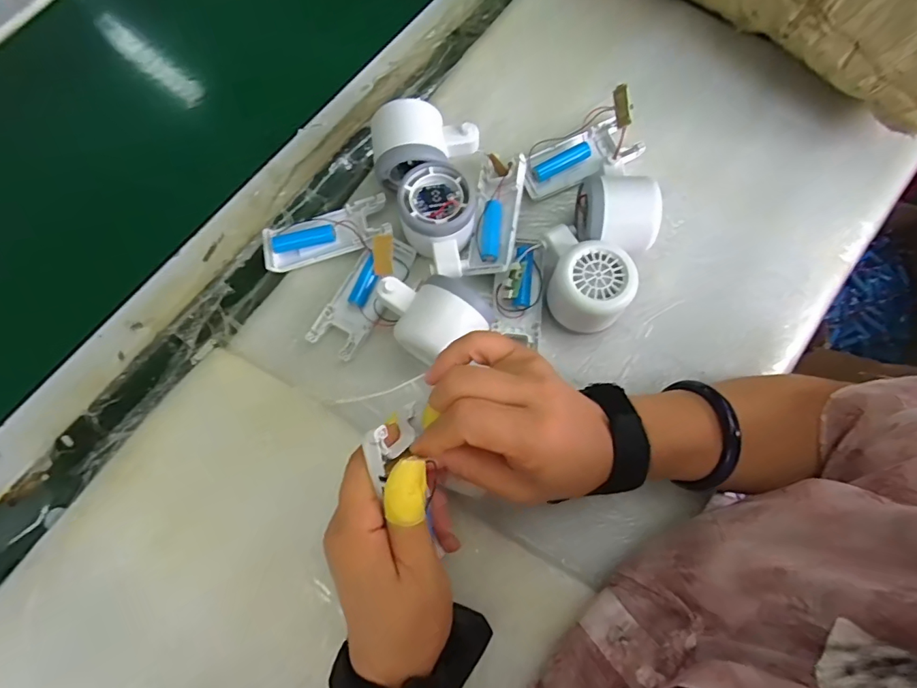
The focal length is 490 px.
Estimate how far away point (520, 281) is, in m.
0.374
